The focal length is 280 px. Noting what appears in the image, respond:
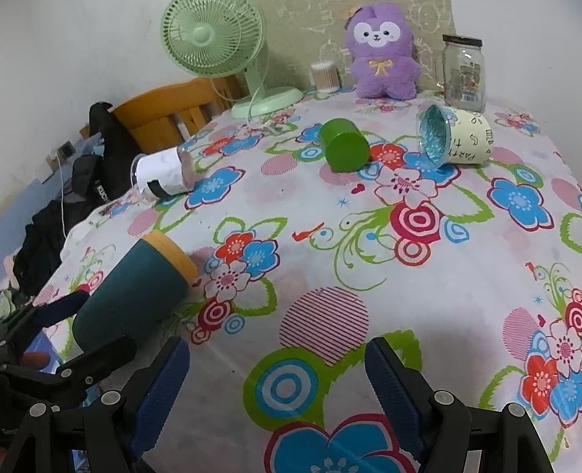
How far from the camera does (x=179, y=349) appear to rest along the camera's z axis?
9.9 centimetres

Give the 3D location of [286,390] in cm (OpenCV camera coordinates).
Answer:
(-0.2, 9.2, 14.7)

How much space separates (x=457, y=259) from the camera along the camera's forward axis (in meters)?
0.185

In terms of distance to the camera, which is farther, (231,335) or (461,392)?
(231,335)

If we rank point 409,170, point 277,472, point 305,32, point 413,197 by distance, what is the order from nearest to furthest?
1. point 277,472
2. point 413,197
3. point 409,170
4. point 305,32

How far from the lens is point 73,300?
182 mm

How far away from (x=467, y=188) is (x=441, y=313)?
0.154m

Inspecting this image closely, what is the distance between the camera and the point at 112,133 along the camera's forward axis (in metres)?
0.827

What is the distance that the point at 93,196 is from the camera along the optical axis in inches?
33.51

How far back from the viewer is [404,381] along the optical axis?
8.0cm

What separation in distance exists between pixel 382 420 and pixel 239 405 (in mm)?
87

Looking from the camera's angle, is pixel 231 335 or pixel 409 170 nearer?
pixel 231 335

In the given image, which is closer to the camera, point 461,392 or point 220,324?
point 461,392

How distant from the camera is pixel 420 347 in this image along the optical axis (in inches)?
5.78

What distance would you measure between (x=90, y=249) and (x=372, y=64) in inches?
22.93

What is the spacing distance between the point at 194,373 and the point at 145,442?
0.390 ft

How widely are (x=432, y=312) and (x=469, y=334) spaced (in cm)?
3.0

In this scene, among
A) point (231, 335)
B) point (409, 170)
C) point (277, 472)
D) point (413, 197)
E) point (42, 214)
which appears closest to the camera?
point (277, 472)

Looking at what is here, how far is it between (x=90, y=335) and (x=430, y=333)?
242 millimetres

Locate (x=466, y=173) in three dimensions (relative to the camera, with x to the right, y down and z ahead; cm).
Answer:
(19.6, -7.6, 26.0)

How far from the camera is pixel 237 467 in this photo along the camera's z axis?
0.115m

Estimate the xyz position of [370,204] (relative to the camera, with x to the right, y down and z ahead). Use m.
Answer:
(0.075, -0.031, 0.253)

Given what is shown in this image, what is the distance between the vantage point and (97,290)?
17.7 centimetres
